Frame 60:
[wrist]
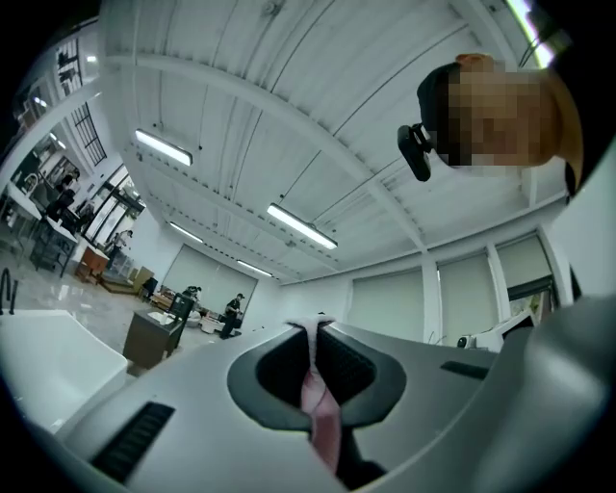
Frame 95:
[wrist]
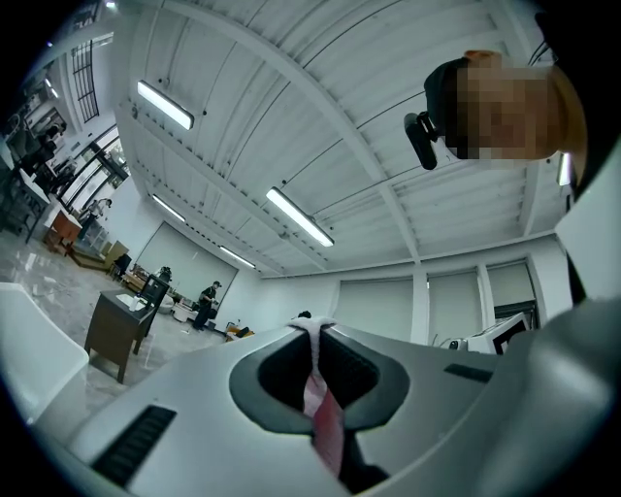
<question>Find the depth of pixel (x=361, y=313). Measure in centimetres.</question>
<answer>258 centimetres</answer>
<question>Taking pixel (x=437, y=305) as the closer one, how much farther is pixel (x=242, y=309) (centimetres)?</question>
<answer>329 centimetres</answer>
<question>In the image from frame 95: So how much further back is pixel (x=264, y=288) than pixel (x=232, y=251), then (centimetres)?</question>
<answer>124 centimetres</answer>
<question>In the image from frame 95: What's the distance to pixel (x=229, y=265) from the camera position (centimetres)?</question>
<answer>474 centimetres</answer>
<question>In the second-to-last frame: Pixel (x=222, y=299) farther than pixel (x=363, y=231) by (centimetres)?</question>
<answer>233 centimetres</answer>
